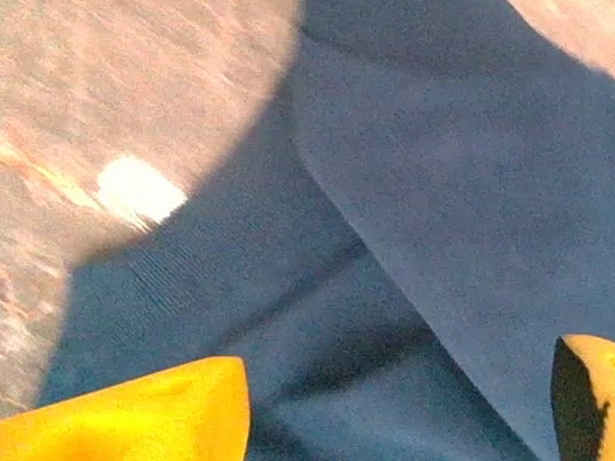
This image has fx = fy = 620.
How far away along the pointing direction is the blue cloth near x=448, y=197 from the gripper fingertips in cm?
~6.8 centimeters.
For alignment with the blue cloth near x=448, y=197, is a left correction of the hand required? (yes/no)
No.
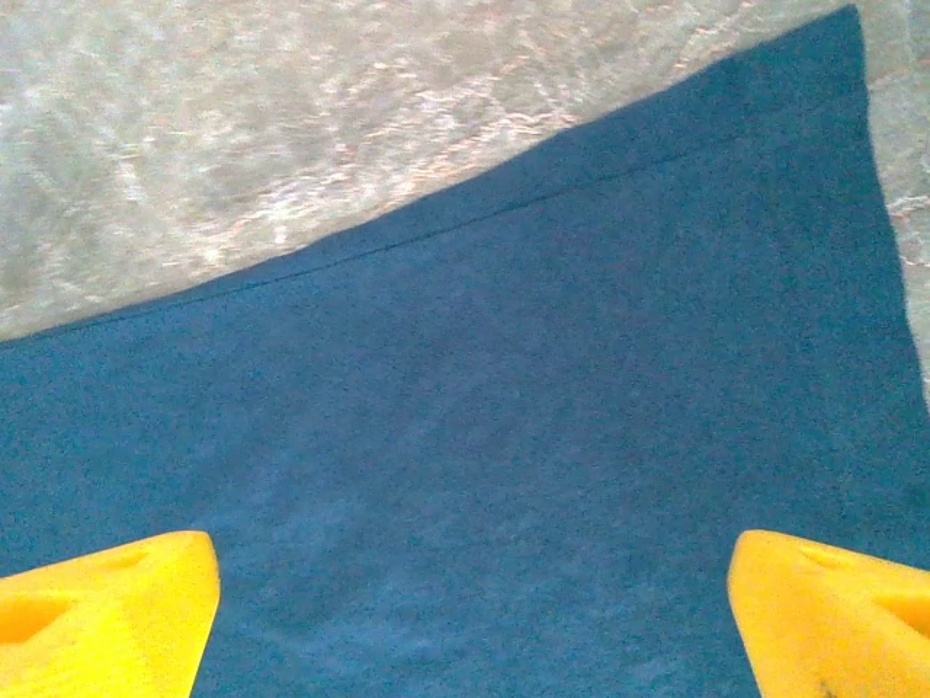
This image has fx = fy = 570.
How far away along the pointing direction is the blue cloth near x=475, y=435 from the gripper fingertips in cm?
~8.5 centimeters.
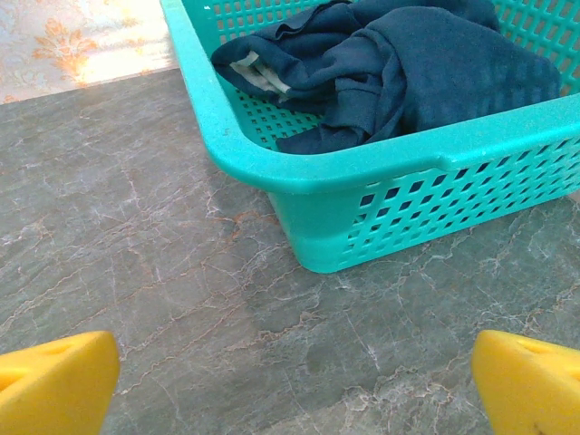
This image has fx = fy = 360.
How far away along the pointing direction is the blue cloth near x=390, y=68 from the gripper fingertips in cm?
~14.1 centimeters.
